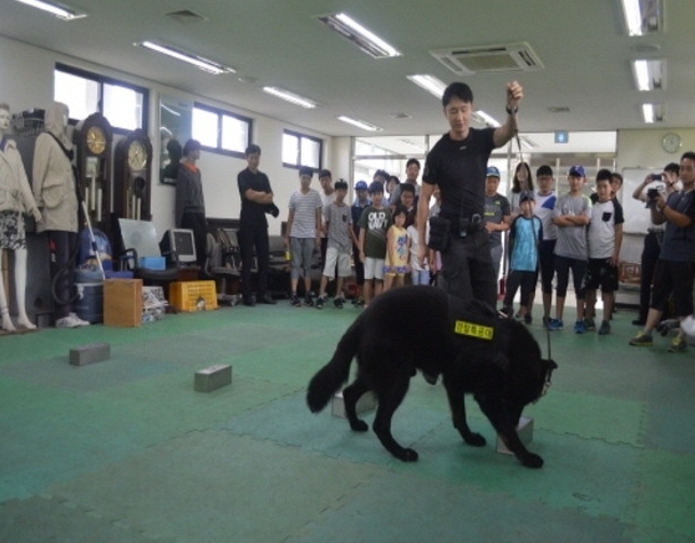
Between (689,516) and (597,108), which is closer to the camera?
(689,516)

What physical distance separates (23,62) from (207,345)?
4.21 meters

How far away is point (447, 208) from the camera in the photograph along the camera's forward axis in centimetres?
316

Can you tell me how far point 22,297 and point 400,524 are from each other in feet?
16.5

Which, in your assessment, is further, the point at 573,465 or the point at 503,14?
the point at 503,14

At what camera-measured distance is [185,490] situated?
2.21 meters

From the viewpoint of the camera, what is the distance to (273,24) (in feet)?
20.1

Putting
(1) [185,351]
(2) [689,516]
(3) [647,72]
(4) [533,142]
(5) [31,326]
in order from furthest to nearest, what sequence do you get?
(4) [533,142] → (3) [647,72] → (5) [31,326] → (1) [185,351] → (2) [689,516]

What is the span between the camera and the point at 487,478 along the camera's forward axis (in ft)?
7.87

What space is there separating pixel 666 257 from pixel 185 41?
216 inches

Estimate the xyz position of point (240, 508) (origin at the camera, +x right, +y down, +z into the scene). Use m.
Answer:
(-0.38, 0.83, 2.08)

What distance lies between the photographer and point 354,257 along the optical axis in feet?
27.2

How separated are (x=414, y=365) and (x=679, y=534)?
1101mm

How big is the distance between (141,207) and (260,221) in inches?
63.8

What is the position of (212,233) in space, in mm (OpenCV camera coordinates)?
(-2039, -568, 8939)

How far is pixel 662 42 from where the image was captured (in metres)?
6.16

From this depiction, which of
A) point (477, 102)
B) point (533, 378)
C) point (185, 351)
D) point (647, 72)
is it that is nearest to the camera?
point (533, 378)

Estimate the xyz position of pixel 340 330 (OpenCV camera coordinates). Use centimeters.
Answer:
(-7, 60, 595)

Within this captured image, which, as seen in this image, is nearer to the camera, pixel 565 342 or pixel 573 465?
pixel 573 465

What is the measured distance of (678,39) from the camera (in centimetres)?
607

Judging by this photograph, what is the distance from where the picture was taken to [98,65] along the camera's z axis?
25.3 ft

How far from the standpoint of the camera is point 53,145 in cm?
595

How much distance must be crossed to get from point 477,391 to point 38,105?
6.47 metres
